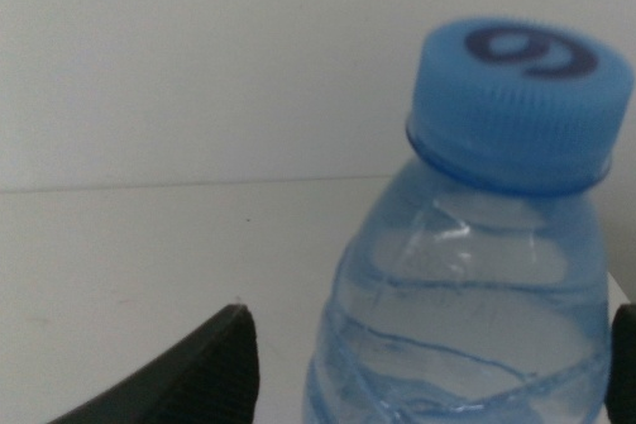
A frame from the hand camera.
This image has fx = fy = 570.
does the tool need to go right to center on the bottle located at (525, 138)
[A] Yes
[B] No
A

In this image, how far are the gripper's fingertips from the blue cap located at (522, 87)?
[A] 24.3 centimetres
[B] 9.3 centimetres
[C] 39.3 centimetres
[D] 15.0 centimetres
A

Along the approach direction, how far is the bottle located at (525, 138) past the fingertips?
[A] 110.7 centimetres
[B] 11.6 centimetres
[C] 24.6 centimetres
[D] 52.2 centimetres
C

